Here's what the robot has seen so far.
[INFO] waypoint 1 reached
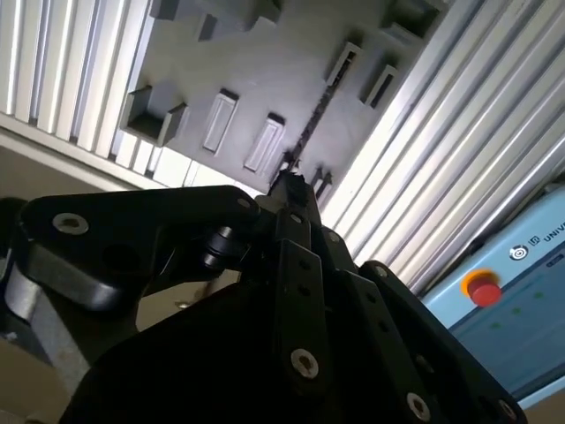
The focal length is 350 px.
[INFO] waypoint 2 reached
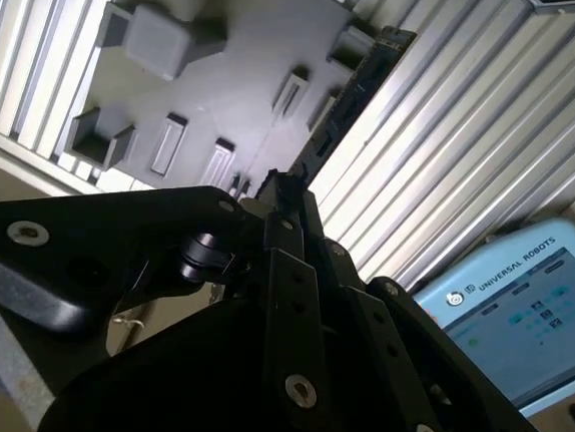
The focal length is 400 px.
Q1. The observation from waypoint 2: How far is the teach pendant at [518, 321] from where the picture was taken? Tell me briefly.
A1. Roughly 0.411 m from the viewpoint.

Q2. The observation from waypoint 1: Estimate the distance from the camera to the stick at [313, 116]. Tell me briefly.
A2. 0.316 m.

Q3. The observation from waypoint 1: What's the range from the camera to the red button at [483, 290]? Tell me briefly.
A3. Maybe 0.343 m.

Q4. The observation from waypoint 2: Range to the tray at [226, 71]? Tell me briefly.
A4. About 0.331 m from the camera.

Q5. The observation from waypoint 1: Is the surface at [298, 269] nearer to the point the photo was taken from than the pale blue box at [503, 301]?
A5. Yes.

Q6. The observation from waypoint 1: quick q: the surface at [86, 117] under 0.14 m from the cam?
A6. No.

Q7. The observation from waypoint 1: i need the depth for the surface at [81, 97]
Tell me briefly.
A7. The camera is 0.327 m from the surface at [81, 97].

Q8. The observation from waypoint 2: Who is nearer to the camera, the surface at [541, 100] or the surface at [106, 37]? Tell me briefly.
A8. The surface at [106, 37], it seems.

